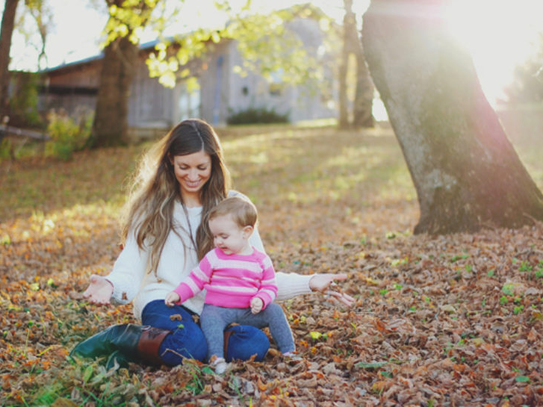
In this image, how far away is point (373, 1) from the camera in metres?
6.48

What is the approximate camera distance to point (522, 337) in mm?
3787

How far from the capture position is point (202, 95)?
26.0 meters

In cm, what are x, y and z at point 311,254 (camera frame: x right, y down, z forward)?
(45, 57, 653)

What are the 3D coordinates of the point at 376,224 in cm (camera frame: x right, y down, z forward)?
(165, 33, 924)

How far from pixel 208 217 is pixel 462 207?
127 inches

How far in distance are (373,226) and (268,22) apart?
4203 mm

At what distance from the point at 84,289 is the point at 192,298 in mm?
2278

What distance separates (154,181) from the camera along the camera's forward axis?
4.12 m

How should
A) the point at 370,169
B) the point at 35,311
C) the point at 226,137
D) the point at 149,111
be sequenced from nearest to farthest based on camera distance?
the point at 35,311 < the point at 370,169 < the point at 226,137 < the point at 149,111

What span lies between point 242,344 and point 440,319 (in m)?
1.56

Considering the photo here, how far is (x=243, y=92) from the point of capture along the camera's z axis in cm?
2723

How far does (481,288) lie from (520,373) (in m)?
1.37

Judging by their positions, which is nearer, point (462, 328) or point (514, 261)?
point (462, 328)

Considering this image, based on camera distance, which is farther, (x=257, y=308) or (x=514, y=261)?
(x=514, y=261)

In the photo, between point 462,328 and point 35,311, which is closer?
point 462,328

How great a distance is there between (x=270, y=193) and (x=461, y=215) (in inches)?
276

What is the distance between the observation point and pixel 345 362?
3.62 meters

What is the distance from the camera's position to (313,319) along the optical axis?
14.4 feet

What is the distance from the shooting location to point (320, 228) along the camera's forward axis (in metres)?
9.40

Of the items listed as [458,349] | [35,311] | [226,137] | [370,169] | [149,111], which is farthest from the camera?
[149,111]

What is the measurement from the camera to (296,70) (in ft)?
56.8

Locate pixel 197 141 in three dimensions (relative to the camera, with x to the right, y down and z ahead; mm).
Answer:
(-507, -425, 4005)
